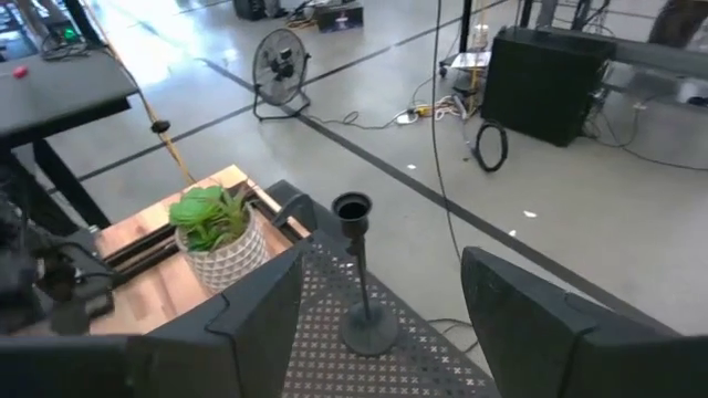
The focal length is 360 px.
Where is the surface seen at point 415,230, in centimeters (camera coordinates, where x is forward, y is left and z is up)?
(188.7, -33.7, -15.4)

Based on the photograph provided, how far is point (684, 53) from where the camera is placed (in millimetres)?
1835

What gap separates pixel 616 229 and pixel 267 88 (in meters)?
2.361

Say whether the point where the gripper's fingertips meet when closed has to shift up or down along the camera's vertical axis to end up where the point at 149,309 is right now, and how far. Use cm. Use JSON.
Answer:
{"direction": "down", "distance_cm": 17.1}

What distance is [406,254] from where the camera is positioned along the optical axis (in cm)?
177.6

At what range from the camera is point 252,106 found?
2.943 metres

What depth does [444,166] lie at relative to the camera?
2.262m

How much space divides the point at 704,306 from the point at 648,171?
0.915 metres

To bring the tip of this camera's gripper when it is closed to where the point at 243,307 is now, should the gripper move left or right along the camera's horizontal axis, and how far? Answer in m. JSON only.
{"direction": "left", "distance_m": 0.031}

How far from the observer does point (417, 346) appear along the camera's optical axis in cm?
40.9

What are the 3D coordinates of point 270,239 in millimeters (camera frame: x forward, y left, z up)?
(724, 163, -77)

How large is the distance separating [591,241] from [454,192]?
717mm

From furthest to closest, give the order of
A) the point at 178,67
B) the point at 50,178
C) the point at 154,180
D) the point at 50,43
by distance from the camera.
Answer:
the point at 178,67, the point at 154,180, the point at 50,178, the point at 50,43

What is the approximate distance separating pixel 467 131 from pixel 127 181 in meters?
2.311

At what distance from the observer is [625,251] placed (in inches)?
67.00

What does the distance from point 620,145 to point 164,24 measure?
17.283 feet

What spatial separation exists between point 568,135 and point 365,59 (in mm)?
2041

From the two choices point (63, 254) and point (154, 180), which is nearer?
point (63, 254)

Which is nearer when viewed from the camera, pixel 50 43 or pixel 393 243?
pixel 50 43

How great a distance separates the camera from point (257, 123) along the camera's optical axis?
9.060ft

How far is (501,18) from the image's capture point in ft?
10.858

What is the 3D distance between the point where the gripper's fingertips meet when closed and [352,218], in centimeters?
19.1

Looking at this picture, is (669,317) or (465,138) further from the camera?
(465,138)

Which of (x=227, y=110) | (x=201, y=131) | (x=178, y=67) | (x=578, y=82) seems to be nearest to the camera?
(x=578, y=82)

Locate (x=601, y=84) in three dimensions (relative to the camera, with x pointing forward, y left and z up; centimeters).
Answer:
(212.8, -149.7, 69.9)

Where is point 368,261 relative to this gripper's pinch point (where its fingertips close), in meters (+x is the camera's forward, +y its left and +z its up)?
(1.647, -0.076, -0.276)

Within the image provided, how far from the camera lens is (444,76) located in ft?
9.918
